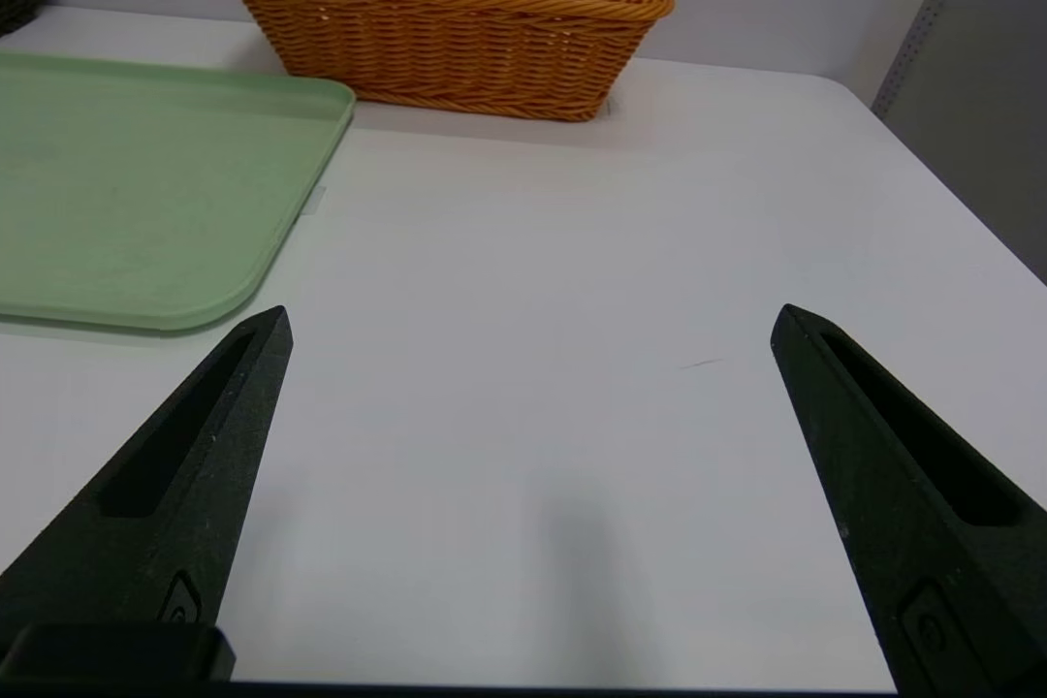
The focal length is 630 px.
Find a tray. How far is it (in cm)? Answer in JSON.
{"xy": [79, 190], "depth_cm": 33.7}
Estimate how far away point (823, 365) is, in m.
0.10
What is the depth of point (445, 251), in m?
0.32
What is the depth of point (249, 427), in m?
0.10
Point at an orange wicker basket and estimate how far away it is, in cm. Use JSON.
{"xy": [523, 59], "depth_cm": 41.3}
